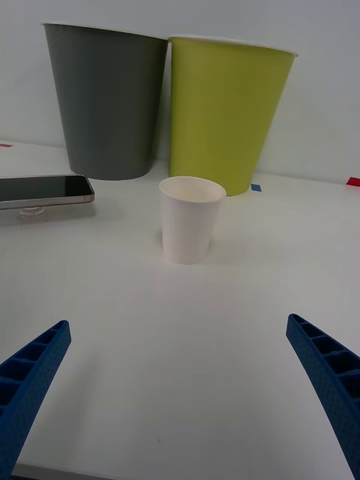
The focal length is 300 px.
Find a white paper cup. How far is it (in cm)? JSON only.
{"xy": [189, 214], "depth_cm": 29.1}
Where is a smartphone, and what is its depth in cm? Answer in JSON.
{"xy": [19, 192], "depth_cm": 36.4}
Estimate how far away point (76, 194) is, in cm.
37.7
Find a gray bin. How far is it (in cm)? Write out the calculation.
Position in the image: (109, 97)
Edge pixels: (58, 98), (157, 112)
Size in pixels = √((157 − 58)² + (112 − 98)²) = 100 px
True size ≈ 16.6 cm
Distance from the camera = focal length × true size / size in pixels = 300 × 16.6 / 100 = 49.8 cm
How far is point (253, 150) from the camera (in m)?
0.49
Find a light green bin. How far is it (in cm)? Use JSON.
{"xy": [223, 109], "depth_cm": 43.7}
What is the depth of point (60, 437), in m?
0.17
